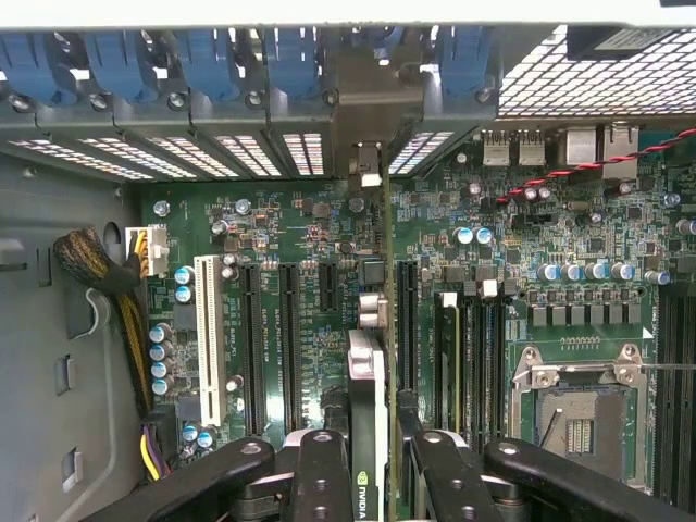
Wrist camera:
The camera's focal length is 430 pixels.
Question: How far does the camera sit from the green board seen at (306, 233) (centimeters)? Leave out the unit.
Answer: 22

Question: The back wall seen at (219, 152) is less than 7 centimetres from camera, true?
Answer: No.

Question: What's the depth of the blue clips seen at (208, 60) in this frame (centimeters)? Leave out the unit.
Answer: 10

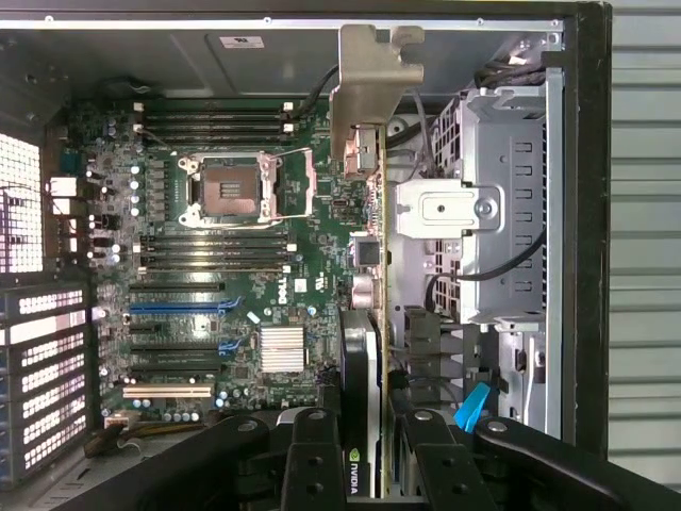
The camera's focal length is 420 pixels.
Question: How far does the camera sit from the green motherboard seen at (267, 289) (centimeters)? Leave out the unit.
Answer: 42

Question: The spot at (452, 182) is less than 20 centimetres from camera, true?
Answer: No.

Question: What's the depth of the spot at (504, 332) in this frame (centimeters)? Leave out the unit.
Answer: 35

